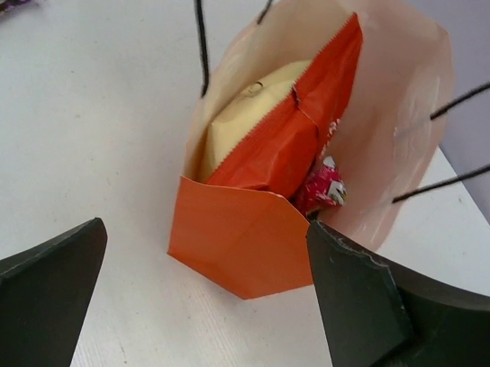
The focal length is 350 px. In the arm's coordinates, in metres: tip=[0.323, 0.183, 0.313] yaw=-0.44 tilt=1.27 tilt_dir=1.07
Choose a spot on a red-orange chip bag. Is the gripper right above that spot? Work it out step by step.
Red-orange chip bag: at (271, 160)
Going straight down, the gripper lands at: (169, 293)
Error right in the picture ≈ 0.050 m
Error up in the picture ≈ 0.065 m
Picture right, in the arm's axes = (cos(yaw), sin(yaw)) = (cos(-0.44), sin(-0.44)) = (0.905, -0.426)
Picture up, in the arm's axes = (-sin(yaw), cos(yaw)) = (0.426, 0.905)
Move = error right × picture right + error up × picture up = 0.050 × (0.905, -0.426) + 0.065 × (0.426, 0.905) = (0.073, 0.038) m
New position = tip + move = (0.323, 0.183) + (0.073, 0.038) = (0.396, 0.221) m
Length of the move = √(0.073² + 0.038²) = 0.082 m
Lined up (within 0.02 m)? 0.082 ≥ 0.02, so no
